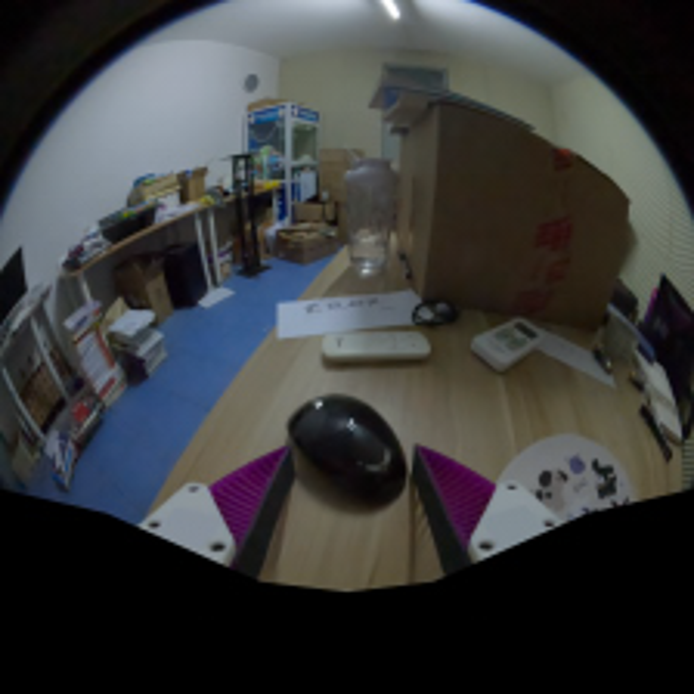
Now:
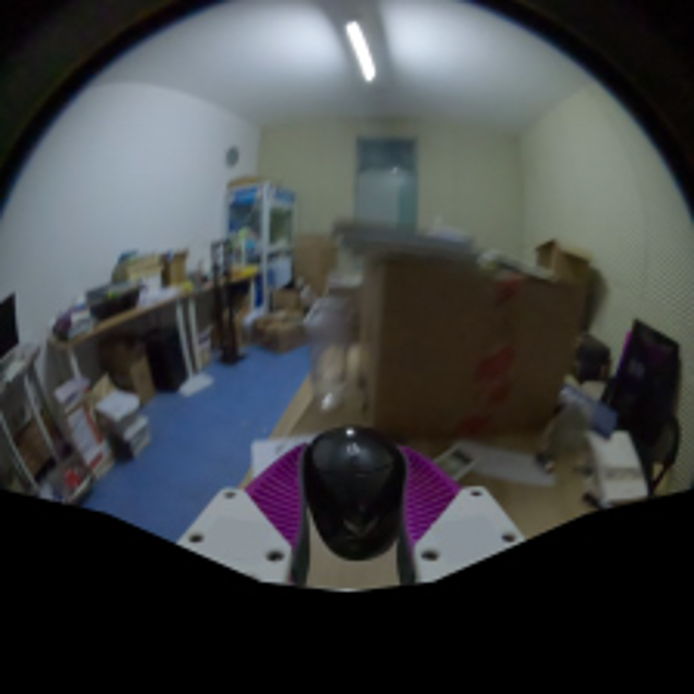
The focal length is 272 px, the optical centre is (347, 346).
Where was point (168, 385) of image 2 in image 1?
[187, 301]
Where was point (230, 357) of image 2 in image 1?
[252, 269]
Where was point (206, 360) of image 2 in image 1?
[226, 274]
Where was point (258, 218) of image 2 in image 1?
[281, 135]
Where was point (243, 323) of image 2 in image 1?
[265, 235]
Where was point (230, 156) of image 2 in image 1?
[249, 82]
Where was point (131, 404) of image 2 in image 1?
[146, 319]
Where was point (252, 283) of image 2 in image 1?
[275, 197]
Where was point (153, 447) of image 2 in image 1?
[168, 363]
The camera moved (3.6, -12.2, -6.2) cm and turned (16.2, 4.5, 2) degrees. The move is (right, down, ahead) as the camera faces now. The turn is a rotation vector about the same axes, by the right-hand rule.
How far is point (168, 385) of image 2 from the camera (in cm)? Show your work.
Same point in image 1: (187, 301)
Lens distortion: too large to triangulate
Estimated depth ≈ 185.5 cm
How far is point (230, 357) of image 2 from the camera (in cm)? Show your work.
Same point in image 1: (252, 269)
Lens distortion: too large to triangulate
Estimated depth ≈ 244.1 cm
